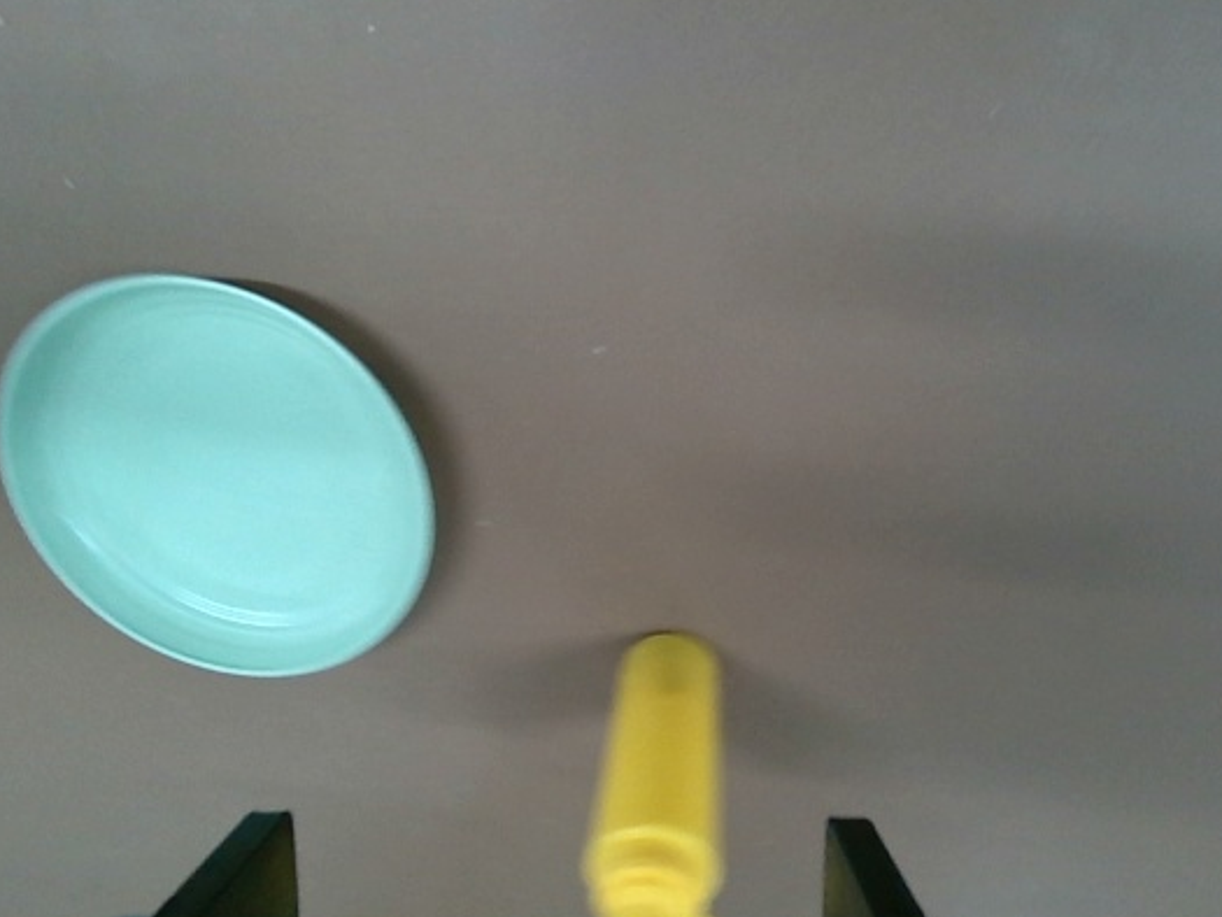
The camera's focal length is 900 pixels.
**Question:** Not the length, the width: how wide is the mint green plate?
**Answer:** 201 mm.

**Question:** I need to know which is nearer the camera, the yellow squeeze bottle or the mint green plate.
**Answer:** The yellow squeeze bottle.

**Question:** What is the direct line distance between the mint green plate at pixel <217, 480> and the yellow squeeze bottle at pixel <652, 859>?
**Answer:** 267 mm.

